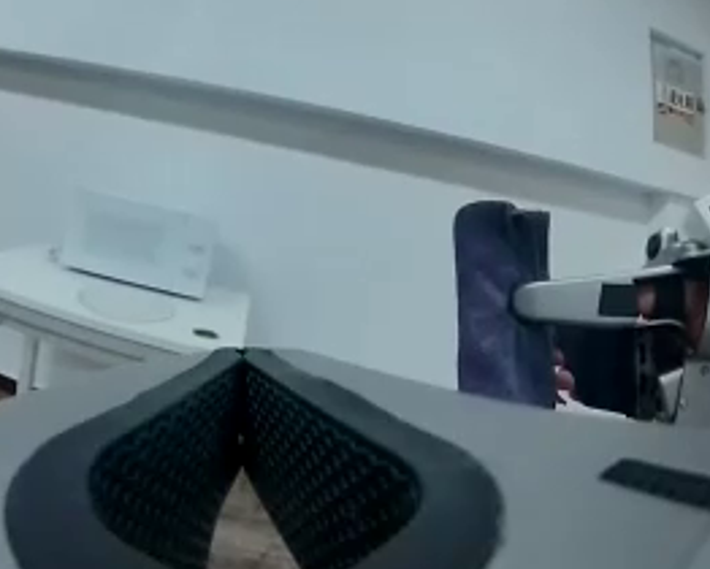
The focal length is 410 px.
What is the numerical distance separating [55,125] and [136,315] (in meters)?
1.08

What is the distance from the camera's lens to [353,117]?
4.783 feet

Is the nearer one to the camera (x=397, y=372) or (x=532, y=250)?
(x=532, y=250)

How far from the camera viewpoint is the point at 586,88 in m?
1.64

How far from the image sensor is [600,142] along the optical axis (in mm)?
1702

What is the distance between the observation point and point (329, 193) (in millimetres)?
1620

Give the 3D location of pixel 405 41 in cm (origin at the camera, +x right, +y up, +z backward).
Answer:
(23.7, 90.9, -142.2)

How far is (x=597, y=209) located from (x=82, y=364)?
2401 mm

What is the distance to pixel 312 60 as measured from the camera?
1355 millimetres

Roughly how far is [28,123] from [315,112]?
50.00 inches

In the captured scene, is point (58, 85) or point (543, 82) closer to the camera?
point (58, 85)

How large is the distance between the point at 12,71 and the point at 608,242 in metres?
2.91

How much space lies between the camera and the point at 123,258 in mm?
1103

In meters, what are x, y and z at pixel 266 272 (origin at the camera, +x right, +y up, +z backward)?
(-0.343, 0.040, -1.626)

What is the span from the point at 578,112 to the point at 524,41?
0.38m

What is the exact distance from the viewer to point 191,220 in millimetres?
1136

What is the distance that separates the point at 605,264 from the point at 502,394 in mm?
2028

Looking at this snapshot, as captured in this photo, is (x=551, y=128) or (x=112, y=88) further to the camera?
(x=551, y=128)

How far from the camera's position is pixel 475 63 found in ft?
4.93

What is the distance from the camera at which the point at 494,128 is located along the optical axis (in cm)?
156.7

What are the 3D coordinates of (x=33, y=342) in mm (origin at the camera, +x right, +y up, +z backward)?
(-1234, -319, -1362)
